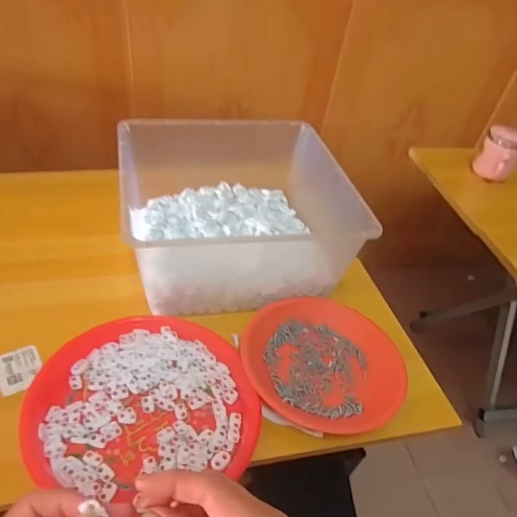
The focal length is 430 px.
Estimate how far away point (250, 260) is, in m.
0.553
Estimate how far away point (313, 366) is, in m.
0.512
